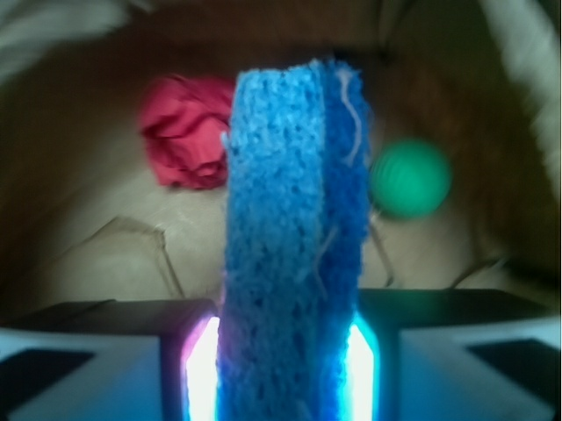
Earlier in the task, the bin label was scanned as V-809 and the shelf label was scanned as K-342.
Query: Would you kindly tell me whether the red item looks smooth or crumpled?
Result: The red item looks crumpled.
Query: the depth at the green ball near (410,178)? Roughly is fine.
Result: 137 mm
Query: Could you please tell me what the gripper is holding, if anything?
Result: A blue sponge-like block
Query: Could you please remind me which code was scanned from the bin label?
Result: V-809
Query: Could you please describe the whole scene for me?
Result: A blue, sponge-like block is held upright between the gripper's jaws, with bright pinkish and cyan light beside it. Behind it, a crumpled red item is on the left and a green ball is on the right. They rest on a creased beige surface with darker brown areas around it, and the background is blurry.
